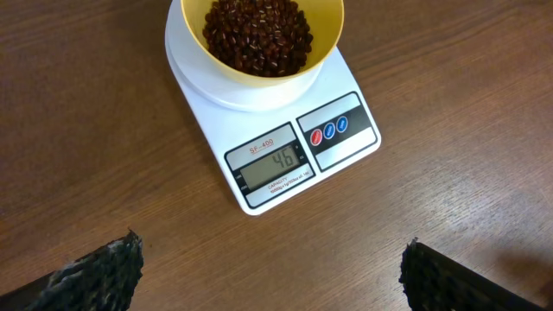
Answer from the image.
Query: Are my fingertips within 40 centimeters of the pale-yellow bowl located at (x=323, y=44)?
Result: yes
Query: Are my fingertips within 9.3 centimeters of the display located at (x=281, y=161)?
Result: no
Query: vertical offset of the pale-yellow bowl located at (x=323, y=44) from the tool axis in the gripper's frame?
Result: up 5.3 centimeters
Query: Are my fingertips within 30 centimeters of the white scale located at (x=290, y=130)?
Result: yes
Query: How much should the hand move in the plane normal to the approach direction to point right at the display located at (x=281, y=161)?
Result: right 0.4 centimeters, then down 4.4 centimeters
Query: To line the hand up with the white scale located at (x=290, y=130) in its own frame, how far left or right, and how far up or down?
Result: right 1.3 centimeters, then down 2.0 centimeters
